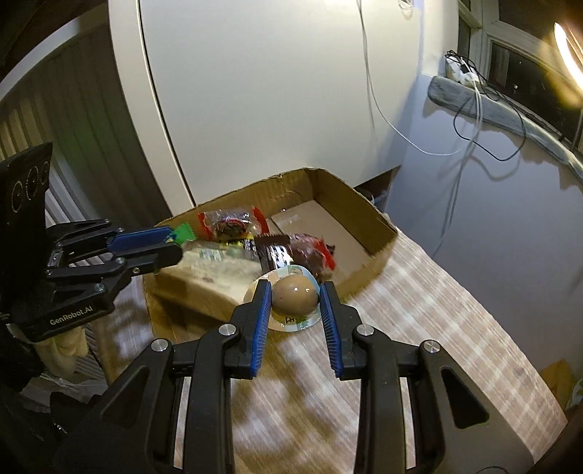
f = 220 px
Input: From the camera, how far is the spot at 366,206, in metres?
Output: 0.254 m or so.
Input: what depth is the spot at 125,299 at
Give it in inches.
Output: The depth is 9.3 in.
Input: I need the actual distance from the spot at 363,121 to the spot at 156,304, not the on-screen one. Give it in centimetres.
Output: About 51.4 cm.
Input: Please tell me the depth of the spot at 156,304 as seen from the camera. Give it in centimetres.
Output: Somewhere near 18.6 cm.
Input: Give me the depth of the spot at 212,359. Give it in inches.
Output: 2.4 in, roughly.
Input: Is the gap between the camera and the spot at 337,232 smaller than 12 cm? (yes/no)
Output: no
